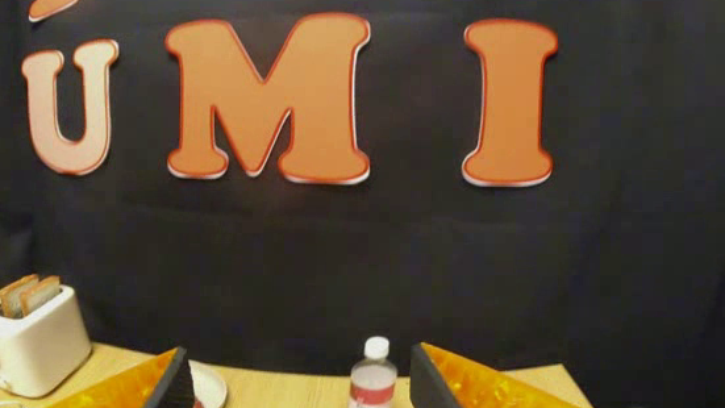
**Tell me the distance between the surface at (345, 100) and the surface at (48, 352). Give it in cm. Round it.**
approx 67cm

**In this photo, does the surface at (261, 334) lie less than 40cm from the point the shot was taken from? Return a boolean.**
False

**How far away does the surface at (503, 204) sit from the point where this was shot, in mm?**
Around 678mm.

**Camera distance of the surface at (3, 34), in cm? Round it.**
The surface at (3, 34) sits about 65cm away.

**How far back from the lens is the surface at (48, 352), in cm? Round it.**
It's about 51cm away.

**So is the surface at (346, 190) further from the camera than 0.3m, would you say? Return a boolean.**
True

